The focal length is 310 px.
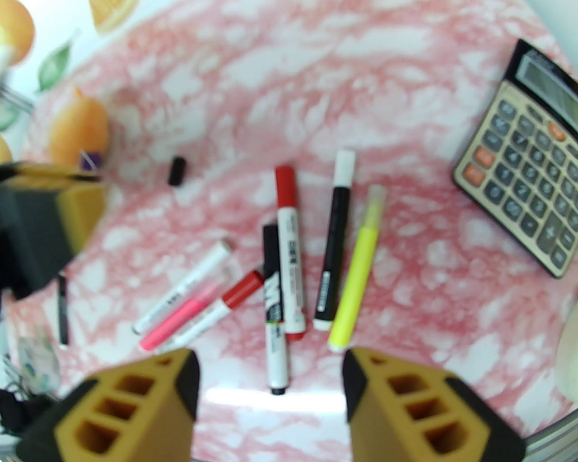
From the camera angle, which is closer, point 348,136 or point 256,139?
point 348,136

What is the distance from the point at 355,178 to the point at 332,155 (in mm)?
30

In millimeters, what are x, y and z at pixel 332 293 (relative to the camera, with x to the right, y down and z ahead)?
(46, 57, 219)

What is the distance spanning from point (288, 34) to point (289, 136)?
142 millimetres

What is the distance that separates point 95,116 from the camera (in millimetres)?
317

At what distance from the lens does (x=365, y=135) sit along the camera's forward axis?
250 millimetres

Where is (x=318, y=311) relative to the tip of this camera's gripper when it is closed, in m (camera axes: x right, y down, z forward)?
(0.033, 0.023, 0.130)

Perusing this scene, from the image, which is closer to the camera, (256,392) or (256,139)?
(256,392)

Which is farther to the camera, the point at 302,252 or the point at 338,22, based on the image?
the point at 338,22

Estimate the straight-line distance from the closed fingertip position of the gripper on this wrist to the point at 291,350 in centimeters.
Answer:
15.6

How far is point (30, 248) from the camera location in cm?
10.9

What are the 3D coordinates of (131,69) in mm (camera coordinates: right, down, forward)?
(-229, -243, 408)

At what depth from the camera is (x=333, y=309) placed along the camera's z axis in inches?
8.59

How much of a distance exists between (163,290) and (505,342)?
1.075ft

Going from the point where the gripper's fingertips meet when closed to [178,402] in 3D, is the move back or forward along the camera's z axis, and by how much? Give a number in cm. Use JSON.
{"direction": "back", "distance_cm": 2.1}

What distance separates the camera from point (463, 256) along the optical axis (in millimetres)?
200

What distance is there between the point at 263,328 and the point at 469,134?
0.819 ft

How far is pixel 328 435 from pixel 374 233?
0.587ft

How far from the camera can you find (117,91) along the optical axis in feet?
1.334

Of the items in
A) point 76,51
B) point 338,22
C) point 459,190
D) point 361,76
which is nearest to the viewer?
point 459,190

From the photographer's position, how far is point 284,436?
0.706 feet

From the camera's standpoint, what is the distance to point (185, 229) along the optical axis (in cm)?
29.5

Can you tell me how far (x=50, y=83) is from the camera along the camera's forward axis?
0.582m

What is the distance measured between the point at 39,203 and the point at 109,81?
17.07 inches

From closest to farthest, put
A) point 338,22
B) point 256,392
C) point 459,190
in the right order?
point 459,190 < point 256,392 < point 338,22

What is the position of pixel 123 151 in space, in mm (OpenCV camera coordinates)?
(-198, -89, 361)

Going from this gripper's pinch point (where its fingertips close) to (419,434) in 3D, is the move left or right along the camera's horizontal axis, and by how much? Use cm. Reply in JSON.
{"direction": "right", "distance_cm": 2.8}
